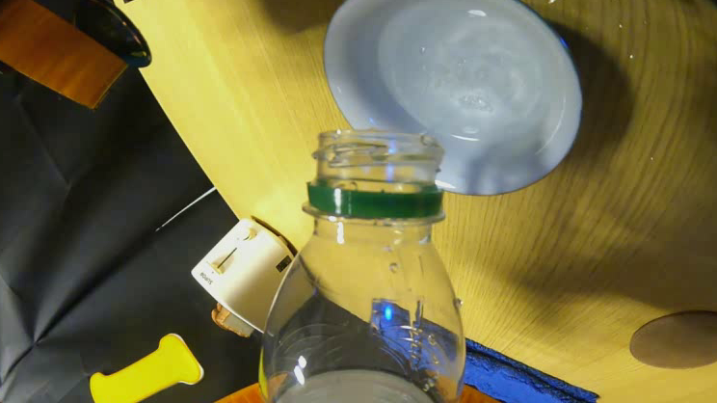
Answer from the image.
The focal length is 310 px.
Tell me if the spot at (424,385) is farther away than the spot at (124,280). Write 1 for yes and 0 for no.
0

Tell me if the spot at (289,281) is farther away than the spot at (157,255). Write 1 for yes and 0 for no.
0

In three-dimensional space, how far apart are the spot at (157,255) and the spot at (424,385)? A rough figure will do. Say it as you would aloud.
Six hundred seventy-five millimetres.

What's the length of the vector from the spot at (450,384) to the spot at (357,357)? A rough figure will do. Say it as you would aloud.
Thirty-two millimetres.

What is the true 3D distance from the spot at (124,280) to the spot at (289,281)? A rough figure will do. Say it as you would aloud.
Six hundred seventy-four millimetres.

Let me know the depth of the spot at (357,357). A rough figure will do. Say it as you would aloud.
Sixty-nine millimetres.

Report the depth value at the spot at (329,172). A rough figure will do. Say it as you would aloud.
Eighty millimetres.

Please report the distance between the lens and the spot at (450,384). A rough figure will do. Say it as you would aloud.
Seventy-two millimetres.

